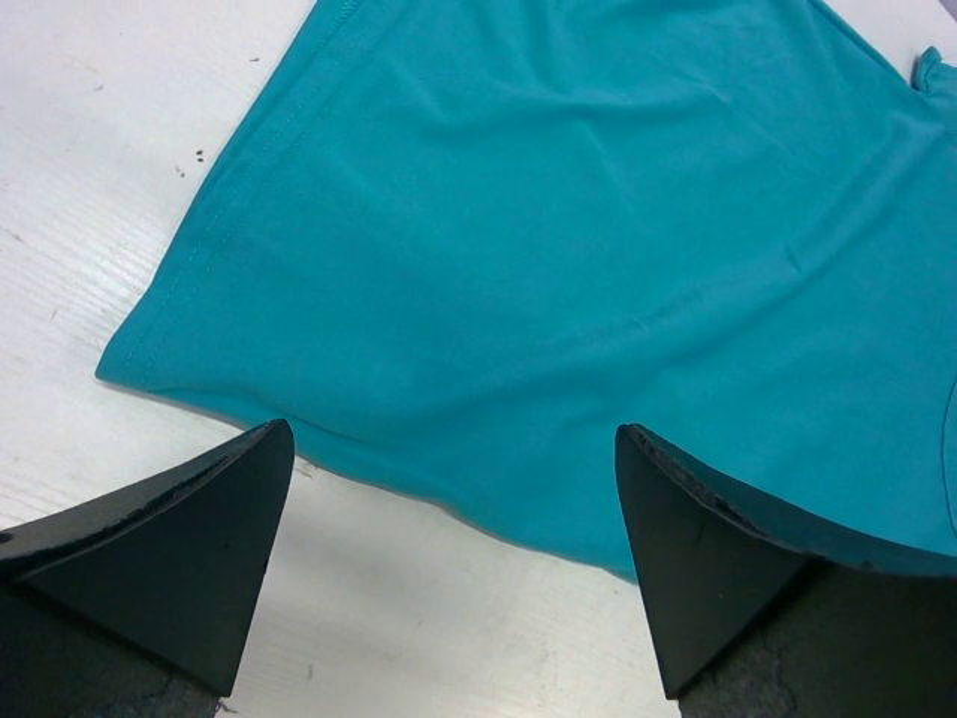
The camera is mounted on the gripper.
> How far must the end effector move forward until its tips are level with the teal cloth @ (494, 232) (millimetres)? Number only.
150
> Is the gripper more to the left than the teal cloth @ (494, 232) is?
Yes.
